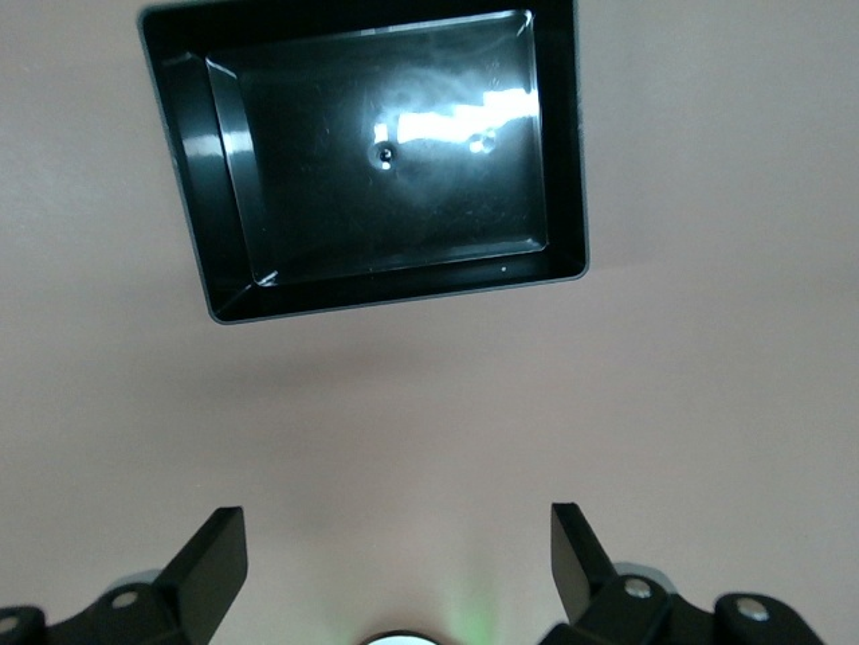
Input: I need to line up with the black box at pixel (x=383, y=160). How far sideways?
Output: left by 3.4 centimeters
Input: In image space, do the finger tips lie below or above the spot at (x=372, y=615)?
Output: above
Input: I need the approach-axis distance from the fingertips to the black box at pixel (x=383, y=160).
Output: 36.5 centimeters
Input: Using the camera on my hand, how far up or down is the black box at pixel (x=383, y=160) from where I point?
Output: up by 17.8 centimeters
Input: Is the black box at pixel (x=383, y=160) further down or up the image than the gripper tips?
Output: up
